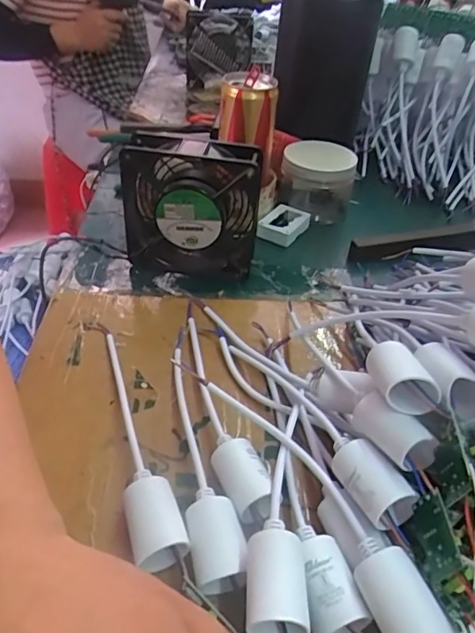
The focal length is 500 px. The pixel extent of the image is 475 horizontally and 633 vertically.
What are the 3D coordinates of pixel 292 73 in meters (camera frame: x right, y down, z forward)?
(0.083, -0.373, 0.764)

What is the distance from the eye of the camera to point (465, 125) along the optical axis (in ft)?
2.056

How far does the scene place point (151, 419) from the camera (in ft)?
1.154

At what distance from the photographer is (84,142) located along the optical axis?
1241 millimetres

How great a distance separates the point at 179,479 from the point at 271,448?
0.066 m

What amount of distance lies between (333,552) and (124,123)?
0.632 m

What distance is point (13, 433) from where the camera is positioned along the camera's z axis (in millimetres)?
243

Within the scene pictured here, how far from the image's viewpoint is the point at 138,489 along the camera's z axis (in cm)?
28.6

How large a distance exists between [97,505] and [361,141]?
61.7 centimetres

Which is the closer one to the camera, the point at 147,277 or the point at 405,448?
the point at 405,448

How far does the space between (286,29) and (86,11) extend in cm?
68.6

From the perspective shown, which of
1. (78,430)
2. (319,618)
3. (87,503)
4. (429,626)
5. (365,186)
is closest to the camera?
(429,626)

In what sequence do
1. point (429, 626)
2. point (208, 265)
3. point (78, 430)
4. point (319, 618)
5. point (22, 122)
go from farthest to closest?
point (22, 122), point (208, 265), point (78, 430), point (319, 618), point (429, 626)

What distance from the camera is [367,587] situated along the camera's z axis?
9.39 inches

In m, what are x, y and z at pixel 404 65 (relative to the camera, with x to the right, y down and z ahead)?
(0.199, -0.298, 0.593)

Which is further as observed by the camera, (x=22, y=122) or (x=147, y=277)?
(x=22, y=122)

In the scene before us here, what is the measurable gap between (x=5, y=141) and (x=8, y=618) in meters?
2.203

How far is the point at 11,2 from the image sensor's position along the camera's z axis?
44.33 inches

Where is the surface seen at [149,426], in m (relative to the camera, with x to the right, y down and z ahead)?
(-0.061, 0.077, 0.347)

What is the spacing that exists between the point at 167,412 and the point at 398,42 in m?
0.550

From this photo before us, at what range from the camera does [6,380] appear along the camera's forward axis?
273mm

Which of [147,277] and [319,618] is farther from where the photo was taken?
[147,277]

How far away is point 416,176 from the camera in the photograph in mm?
617
